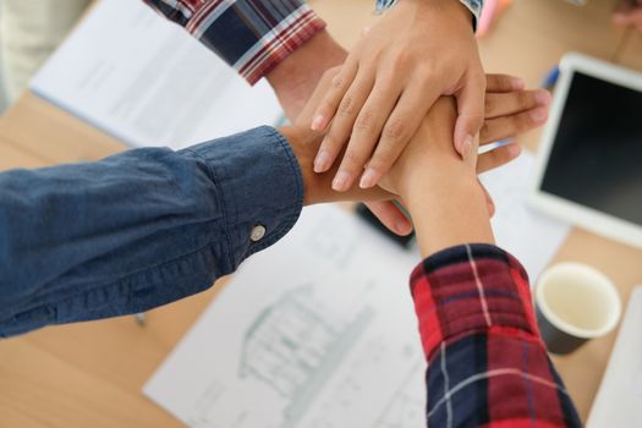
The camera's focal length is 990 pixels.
the white paper cup range from camera = 920mm
greater camera distance (the spot at pixel (92, 25), the spot at pixel (202, 273)) = the spot at pixel (92, 25)
more remote of the spot at pixel (437, 214) and the spot at pixel (3, 140) = the spot at pixel (3, 140)
measured distance the spot at pixel (437, 214) to the white paper cup seen at (575, 306) = 204mm
